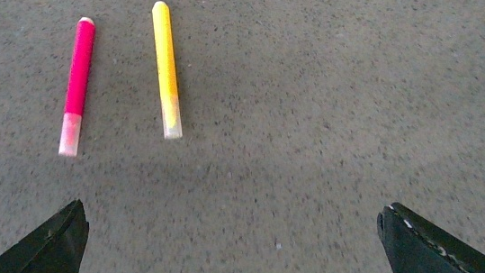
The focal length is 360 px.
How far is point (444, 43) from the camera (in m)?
0.31
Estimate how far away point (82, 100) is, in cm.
32.0
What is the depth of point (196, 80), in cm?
32.1
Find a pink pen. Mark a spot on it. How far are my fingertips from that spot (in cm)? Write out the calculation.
Where the fingertips would meet: at (225, 213), depth ≈ 10.0 cm
Pink pen: at (85, 26), depth ≈ 33.5 cm
Forward = object depth - fingertip depth = 33.5 - 10.0 = 23.5 cm
Right of the fingertips ≈ -11.3 cm
Down from the fingertips ≈ -12.2 cm
Total distance = sqrt(forward^2 + right^2 + down^2) = sqrt(23.5^2 + (-11.3)^2 + (-12.2)^2) = 28.8 cm
